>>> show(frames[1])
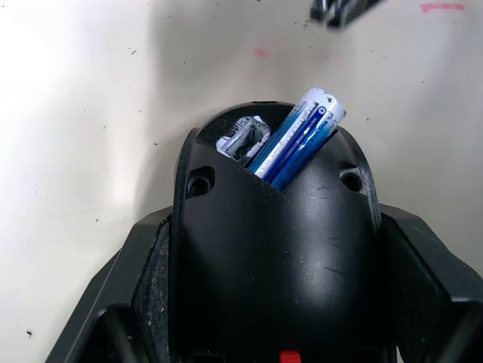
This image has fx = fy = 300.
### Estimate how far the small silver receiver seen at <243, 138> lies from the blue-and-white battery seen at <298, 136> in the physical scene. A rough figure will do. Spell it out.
Sixteen millimetres.

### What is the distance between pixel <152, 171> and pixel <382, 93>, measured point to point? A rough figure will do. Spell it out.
Ninety-eight millimetres.

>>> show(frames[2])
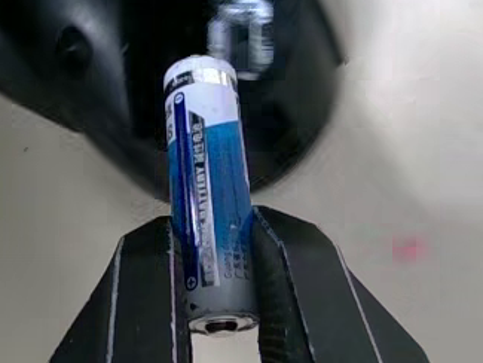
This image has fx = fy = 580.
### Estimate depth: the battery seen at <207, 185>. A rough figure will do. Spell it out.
Ninety-six millimetres.

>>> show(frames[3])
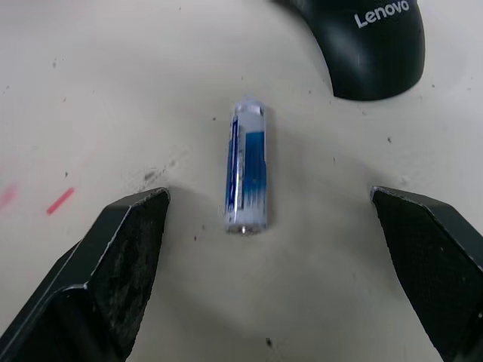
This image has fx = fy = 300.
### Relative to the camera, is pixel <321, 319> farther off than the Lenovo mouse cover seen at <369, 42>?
Nope.

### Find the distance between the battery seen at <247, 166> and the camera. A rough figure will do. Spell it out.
One hundred one millimetres.

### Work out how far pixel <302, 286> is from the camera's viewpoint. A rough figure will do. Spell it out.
Ninety-one millimetres.

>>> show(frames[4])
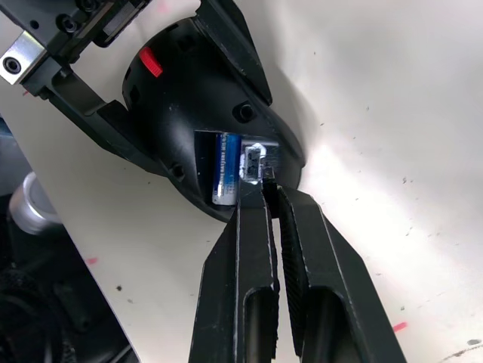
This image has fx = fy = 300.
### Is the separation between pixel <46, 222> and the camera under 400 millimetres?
Yep.

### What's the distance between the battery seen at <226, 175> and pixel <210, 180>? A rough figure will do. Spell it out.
Eight millimetres.

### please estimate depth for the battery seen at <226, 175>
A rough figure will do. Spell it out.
One hundred thirty millimetres.

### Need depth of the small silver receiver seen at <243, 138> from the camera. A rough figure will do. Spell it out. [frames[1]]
Eighty-six millimetres.

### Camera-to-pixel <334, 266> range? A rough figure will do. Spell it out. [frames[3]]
Ninety-three millimetres.

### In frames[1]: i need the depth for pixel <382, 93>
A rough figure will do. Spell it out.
One hundred twenty-three millimetres.

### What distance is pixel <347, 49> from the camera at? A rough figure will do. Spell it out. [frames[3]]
One hundred nineteen millimetres.

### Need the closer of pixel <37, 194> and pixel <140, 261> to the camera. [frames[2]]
Pixel <140, 261>.

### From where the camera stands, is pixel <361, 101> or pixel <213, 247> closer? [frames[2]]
Pixel <213, 247>.

